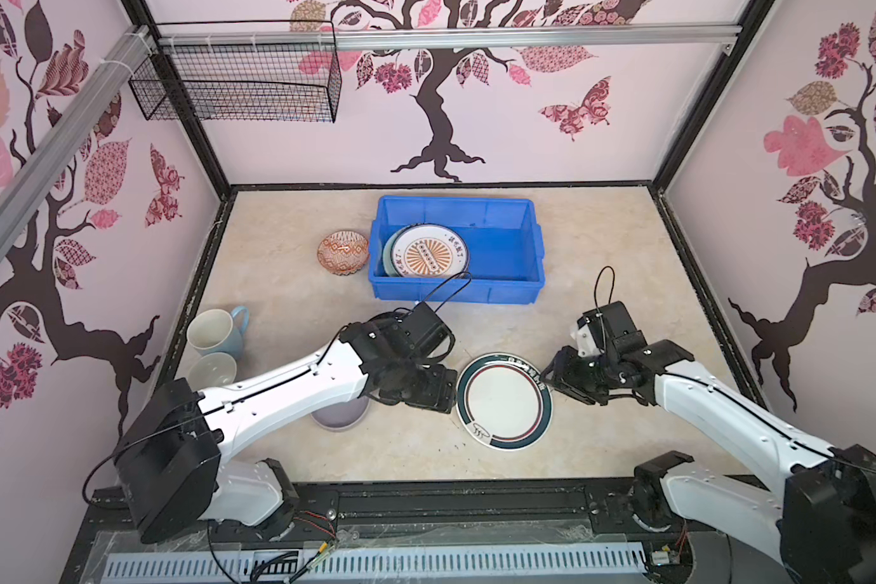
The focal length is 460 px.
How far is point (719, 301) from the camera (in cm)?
106.5
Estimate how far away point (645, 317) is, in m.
0.99
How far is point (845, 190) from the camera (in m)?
0.74
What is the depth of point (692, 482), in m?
0.61
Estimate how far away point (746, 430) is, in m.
0.49
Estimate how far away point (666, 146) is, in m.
1.21
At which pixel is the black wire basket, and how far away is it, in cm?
(181, 82), 99.3 cm
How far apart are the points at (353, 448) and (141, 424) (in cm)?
45.5
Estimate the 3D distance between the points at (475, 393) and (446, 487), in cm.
16.7
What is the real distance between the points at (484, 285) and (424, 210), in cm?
25.4
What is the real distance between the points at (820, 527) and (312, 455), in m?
0.70
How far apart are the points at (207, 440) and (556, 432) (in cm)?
63.7
